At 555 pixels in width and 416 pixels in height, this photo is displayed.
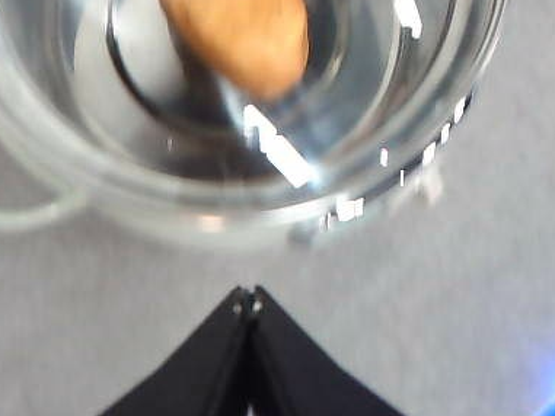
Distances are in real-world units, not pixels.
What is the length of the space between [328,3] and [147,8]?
10.2 cm

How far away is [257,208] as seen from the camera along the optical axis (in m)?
0.268

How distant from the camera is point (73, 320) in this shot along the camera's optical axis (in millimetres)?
394

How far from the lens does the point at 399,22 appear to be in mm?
363

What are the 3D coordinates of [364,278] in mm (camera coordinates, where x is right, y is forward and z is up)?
(53, 404, -43)

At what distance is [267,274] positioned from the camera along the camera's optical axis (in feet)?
1.319

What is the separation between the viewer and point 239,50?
1.019ft

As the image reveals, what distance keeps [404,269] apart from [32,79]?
0.240 meters

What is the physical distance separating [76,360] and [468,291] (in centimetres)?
23.7

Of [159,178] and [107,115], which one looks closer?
[159,178]

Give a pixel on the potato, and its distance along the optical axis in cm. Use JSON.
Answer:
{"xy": [233, 31], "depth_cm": 29.9}

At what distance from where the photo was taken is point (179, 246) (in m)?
0.401

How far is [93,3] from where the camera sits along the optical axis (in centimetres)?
36.1

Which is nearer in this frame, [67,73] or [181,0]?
[181,0]

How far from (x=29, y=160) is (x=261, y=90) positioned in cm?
12.9

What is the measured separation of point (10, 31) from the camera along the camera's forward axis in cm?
28.5

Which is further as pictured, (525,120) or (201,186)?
(525,120)

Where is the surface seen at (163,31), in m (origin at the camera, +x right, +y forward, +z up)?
(-0.063, 0.362, 0.099)
